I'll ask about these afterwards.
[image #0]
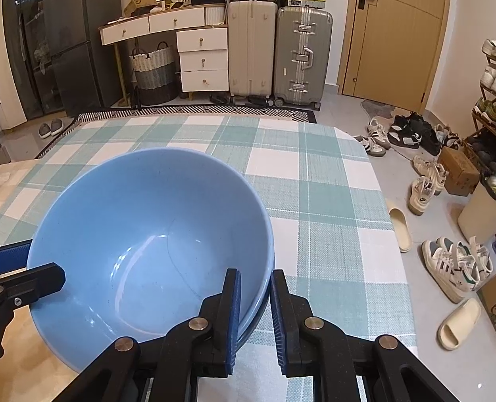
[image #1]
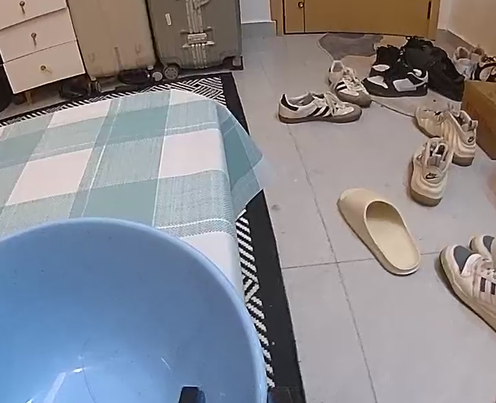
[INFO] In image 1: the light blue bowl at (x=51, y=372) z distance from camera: 0.193 meters
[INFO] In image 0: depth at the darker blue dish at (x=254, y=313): 0.110 meters
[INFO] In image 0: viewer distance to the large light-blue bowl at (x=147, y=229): 0.222 meters
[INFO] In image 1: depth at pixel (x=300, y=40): 2.326 meters
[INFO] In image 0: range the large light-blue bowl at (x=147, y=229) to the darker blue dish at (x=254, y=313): 0.153 meters
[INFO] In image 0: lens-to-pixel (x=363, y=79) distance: 2.226 meters
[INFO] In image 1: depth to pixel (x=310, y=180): 1.225 meters
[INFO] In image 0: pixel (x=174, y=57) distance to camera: 1.802 meters
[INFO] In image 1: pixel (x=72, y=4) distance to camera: 1.613 meters
